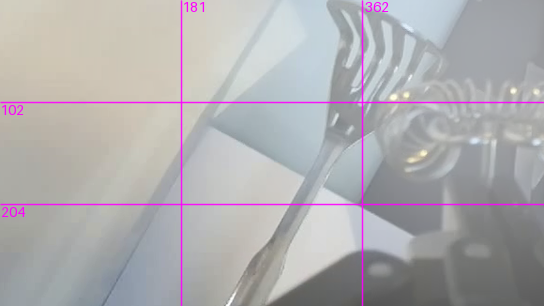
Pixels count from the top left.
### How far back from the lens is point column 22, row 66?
33.2 cm

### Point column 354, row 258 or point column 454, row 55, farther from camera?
point column 454, row 55

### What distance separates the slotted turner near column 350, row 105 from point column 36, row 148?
18.8 cm

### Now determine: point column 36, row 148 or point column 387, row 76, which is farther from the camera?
point column 387, row 76

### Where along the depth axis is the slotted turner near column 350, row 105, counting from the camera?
44.1 cm

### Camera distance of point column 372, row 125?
43.5 cm

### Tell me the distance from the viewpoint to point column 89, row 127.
39.9 cm

